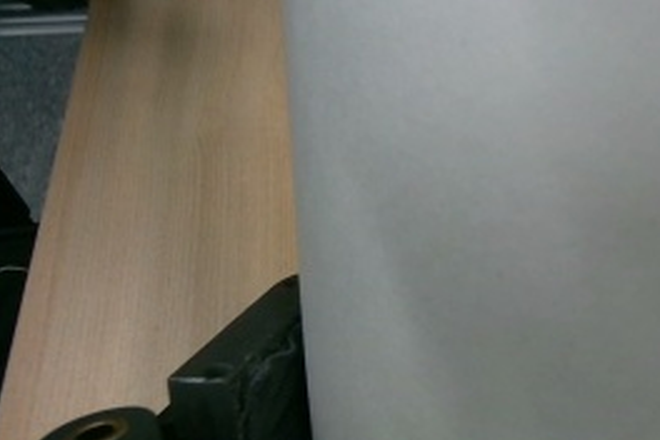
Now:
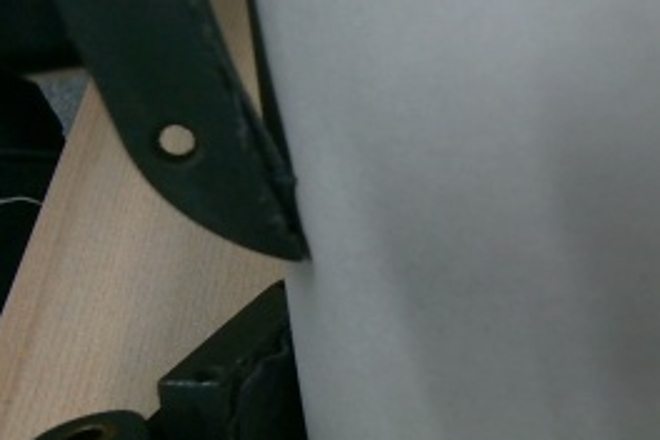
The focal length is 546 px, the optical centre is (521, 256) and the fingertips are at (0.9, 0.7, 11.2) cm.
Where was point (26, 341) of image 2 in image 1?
[44, 334]
